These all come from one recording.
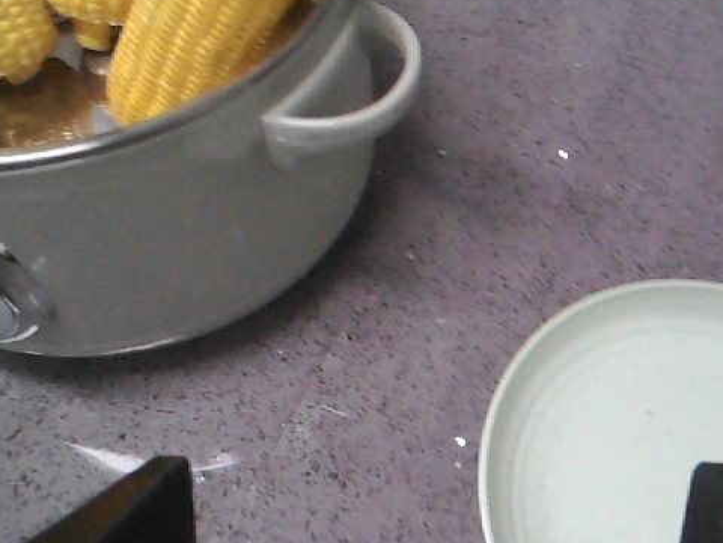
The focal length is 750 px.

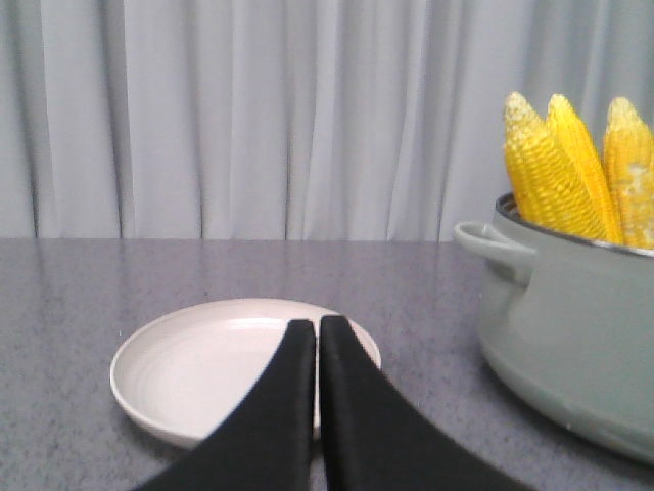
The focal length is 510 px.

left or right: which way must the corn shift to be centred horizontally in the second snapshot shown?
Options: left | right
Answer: left
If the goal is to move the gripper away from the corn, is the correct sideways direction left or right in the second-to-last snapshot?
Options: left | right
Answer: right
